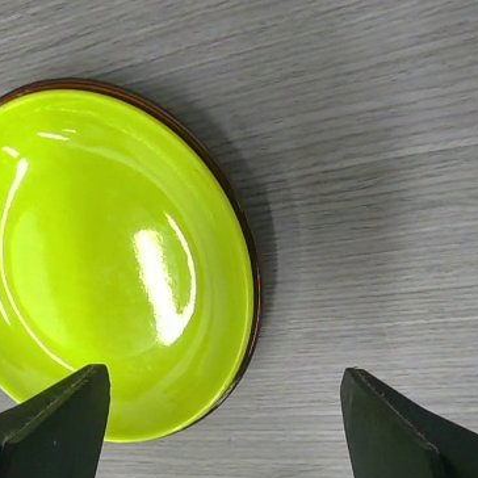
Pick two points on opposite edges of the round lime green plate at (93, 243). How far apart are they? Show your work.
Physical span: about 15.1 cm
Edge pixels: (11, 93), (179, 429)
Span in pixels = sqrt((179 - 11)^2 + (429 - 93)^2) = 376 px
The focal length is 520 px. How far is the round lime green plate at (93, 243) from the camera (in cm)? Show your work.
Distance from the camera = focal length * physical span / span in pixels = 520 * 15.1 / 376 = 20.9 cm
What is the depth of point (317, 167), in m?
0.195
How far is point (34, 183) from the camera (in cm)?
21.7
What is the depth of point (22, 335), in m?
0.246
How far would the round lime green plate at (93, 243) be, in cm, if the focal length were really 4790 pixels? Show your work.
Distance from the camera = focal length * physical span / span in pixels = 4790 * 15.1 / 376 = 192.4 cm
